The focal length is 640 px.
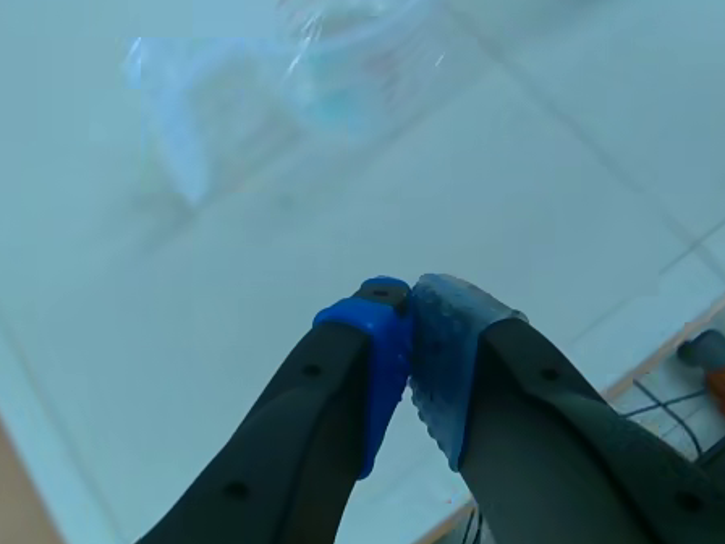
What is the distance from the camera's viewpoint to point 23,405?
0.868 feet

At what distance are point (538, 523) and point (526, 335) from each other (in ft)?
0.095

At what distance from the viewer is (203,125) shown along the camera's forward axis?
29.5cm

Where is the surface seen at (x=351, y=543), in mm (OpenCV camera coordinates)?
(-4, 103, 238)

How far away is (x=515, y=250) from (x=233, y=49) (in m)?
0.164

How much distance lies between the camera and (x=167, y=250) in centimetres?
28.0

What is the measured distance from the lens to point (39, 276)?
28.3 centimetres

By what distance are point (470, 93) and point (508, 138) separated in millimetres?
28

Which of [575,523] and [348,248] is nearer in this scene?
[575,523]

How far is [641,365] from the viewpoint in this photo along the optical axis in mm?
242

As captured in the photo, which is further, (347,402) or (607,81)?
(607,81)

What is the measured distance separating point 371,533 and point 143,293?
138 millimetres

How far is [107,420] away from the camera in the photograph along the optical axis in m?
0.260

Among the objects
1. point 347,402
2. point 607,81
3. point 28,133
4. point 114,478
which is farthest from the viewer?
point 28,133

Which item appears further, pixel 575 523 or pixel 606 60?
pixel 606 60

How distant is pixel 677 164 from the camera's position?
262 mm

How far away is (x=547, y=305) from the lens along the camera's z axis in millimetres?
252

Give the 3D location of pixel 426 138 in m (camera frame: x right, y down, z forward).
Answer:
(0.028, -0.058, 0.279)

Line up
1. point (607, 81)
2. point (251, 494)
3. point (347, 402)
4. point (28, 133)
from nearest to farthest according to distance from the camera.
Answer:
point (251, 494) → point (347, 402) → point (607, 81) → point (28, 133)

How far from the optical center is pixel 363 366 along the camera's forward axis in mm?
102

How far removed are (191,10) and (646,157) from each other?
22.4 cm

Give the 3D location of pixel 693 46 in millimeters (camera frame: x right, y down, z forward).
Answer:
(142, -97, 275)

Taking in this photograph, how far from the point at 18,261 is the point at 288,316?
130 mm
